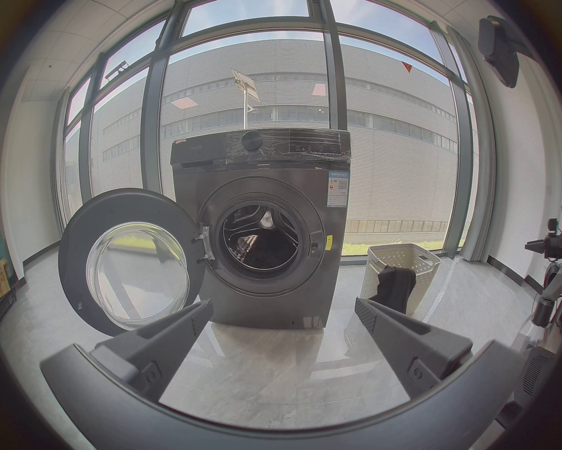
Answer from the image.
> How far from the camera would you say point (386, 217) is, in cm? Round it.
109 centimeters
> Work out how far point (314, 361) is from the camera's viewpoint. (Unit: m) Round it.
0.49 meters
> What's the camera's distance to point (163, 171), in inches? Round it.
42 inches
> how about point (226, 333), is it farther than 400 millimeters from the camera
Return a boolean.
True
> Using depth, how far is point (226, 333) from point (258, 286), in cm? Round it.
34 centimeters
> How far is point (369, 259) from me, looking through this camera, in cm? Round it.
70 centimeters
